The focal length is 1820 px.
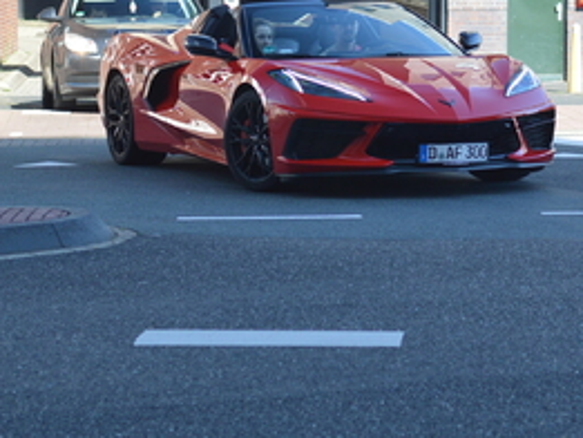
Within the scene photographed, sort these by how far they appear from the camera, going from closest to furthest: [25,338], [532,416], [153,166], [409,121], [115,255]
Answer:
[532,416], [25,338], [115,255], [409,121], [153,166]

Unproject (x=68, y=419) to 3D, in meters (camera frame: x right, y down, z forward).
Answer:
(-0.67, 0.60, 5.58)

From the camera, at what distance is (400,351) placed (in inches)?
253

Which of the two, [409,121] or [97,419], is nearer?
[97,419]

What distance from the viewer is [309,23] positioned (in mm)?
12827

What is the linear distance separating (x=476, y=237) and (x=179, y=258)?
5.29 ft

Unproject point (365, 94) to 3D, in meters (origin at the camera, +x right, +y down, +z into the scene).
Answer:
(0.46, -0.78, 11.49)

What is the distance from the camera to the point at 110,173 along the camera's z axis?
13.7 metres

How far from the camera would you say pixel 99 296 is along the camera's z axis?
7.82m

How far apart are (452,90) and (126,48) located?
139 inches

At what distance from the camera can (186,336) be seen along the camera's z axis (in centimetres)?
682

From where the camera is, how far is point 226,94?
1243 centimetres

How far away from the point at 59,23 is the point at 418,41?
986 centimetres

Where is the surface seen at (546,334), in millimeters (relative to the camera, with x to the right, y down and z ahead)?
(945, 429, 6743)

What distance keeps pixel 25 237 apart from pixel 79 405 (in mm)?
3588

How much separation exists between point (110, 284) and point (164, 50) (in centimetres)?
560

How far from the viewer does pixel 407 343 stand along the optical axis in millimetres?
6579

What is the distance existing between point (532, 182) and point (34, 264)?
484cm

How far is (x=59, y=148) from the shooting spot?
1646 cm

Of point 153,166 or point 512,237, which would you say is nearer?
point 512,237

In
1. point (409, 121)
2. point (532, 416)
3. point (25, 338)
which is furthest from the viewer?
point (409, 121)

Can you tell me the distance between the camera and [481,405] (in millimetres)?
5601

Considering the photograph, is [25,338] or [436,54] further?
[436,54]
